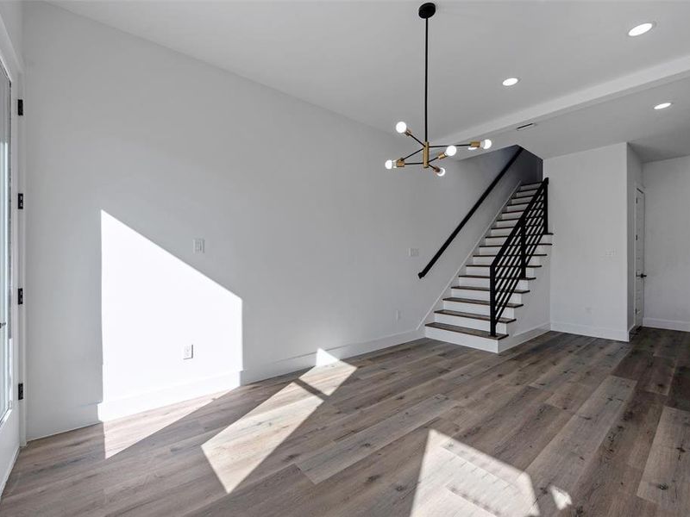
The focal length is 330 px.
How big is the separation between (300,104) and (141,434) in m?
3.34

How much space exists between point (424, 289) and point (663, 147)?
412 centimetres

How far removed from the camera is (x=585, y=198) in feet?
17.0

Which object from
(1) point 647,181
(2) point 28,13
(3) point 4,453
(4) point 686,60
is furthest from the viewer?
(1) point 647,181

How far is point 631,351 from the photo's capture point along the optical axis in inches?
167

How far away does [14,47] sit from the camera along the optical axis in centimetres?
198

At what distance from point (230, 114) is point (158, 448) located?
276 cm

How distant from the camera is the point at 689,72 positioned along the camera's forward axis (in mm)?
2861

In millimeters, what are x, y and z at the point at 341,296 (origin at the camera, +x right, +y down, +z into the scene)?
(-46, 460, 3988)

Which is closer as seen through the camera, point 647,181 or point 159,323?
point 159,323

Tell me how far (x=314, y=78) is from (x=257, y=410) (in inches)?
120

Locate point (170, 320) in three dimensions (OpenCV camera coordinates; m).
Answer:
(-1.45, 0.52, 2.77)

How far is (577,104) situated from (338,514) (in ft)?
13.8

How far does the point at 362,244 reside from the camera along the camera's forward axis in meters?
4.22

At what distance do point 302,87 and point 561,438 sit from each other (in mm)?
3700

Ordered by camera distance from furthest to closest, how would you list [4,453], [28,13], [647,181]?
1. [647,181]
2. [28,13]
3. [4,453]

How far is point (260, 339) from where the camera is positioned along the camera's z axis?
331 cm

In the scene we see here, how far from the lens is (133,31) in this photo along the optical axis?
2.59 metres

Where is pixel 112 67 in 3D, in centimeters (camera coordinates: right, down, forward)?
(-177, -145, 253)

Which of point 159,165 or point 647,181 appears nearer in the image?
point 159,165

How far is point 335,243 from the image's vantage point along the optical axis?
3.94 m

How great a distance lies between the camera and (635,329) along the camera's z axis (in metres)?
5.31

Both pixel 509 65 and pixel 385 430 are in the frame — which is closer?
pixel 385 430
